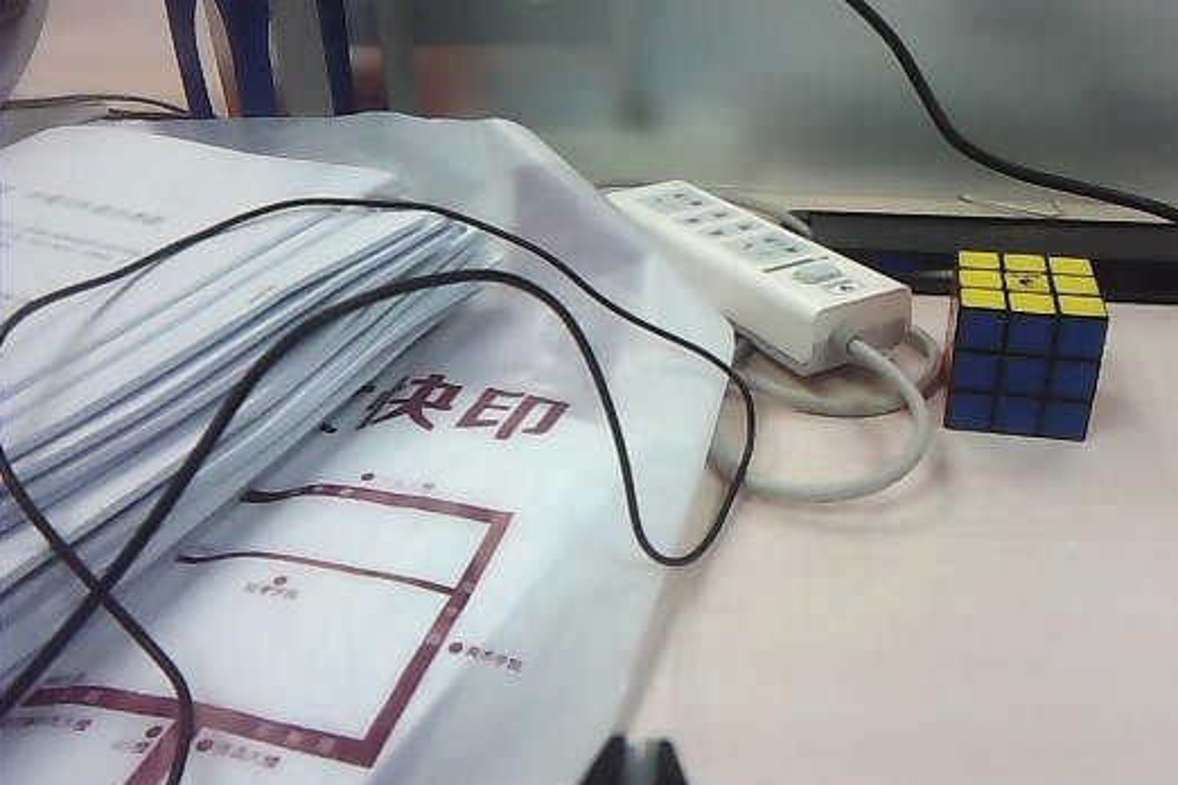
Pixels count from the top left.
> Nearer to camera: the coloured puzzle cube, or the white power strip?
The coloured puzzle cube.
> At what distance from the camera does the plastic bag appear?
Around 34.1 cm.
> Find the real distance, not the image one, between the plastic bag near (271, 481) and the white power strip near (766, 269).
Around 22.5 cm.
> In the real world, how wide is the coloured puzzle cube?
Around 5.7 cm.
